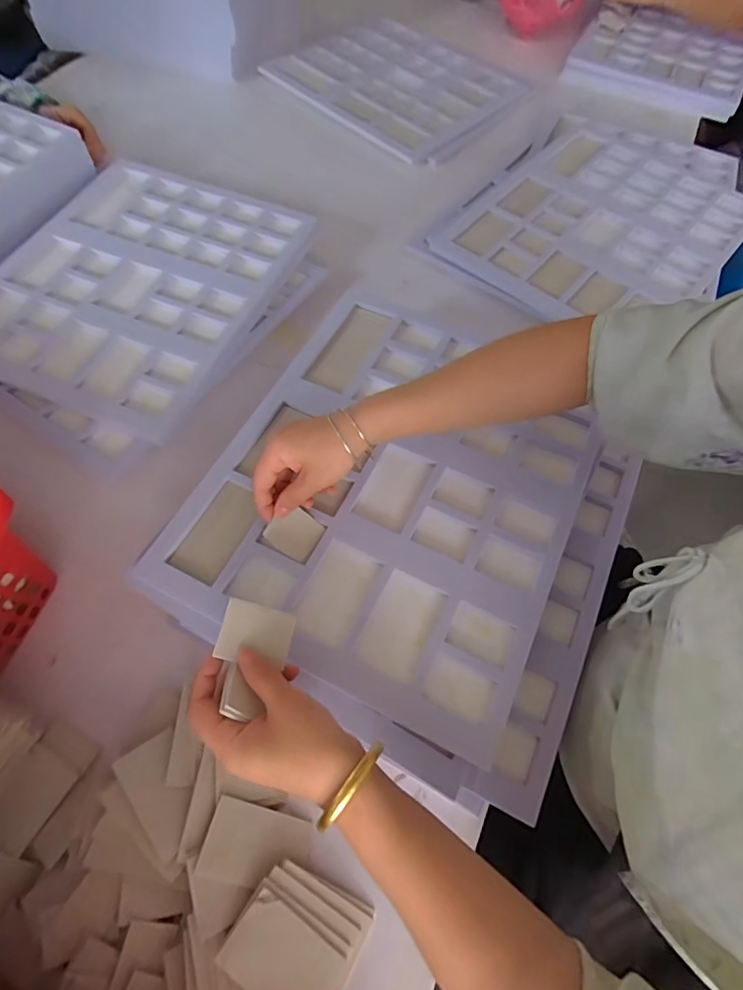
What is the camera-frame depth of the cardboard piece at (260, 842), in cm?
39.2
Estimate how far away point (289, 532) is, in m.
0.448
